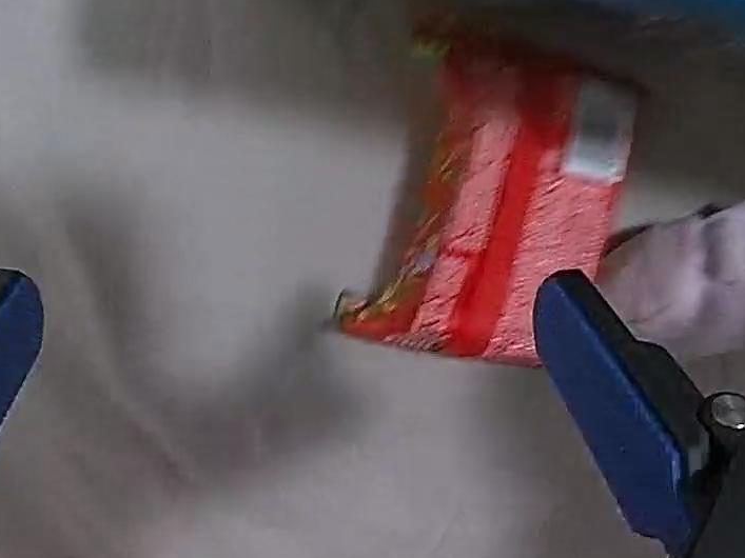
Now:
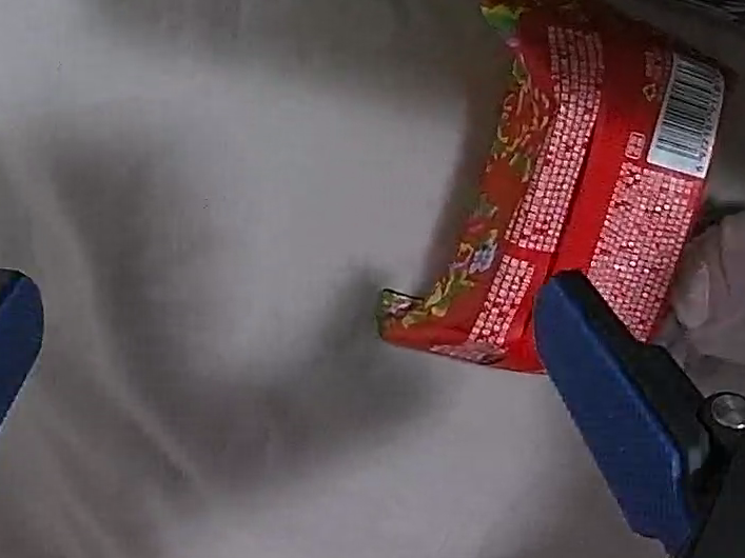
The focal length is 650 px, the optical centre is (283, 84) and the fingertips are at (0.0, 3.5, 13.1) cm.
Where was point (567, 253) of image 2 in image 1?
[495, 250]
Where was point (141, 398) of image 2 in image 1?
[135, 394]
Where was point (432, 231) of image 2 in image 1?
[384, 237]
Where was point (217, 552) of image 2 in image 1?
[208, 538]
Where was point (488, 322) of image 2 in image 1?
[428, 313]
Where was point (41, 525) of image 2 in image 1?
[49, 522]
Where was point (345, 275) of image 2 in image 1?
[310, 278]
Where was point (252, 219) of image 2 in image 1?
[229, 232]
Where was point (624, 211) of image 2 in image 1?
[545, 214]
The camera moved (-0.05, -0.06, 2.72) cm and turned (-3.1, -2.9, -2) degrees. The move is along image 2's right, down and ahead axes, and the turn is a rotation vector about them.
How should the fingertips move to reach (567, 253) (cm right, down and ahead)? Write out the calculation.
In image 1: (495, 250)
Lens distortion: too large to triangulate
Depth by eye ≈ 14.3 cm
Right of the camera ≈ 6.9 cm
Down from the camera ≈ 4.1 cm
From the fingertips = (right, down, depth) − fingertips = (6.9, 4.1, 14.3) − (0.0, 3.5, 13.1) = (6.9, 0.6, 1.2) cm
Would the fingertips close on that exact spot? no
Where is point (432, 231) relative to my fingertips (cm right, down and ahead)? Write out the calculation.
In image 1: (384, 237)
Lens distortion: small
Corrected for the turn = (384, 237) rotated by (3.1, 2.9, 2) degrees = (412, 205)
Parallax in y = 205 − 231 = -26 px
Pixels from centre = 205 − 84 = 121 px
Depth = (focal length × move down − pixels from centre × move ahead) / parallax = (650 × (-0.06) − 121 × 2.72) / (-26) = (-39 − 329.12) / (-26) = -368.12 / (-26) = 14.2 cm
Right of the camera ≈ 3.4 cm
Down from the camera ≈ 3.3 cm
From the fingertips = (right, down, depth) − fingertips = (3.4, 3.3, 14.2) − (0.0, 3.5, 13.1) = (3.4, -0.2, 1.1) cm
Would the fingertips close on that exact spot? maybe
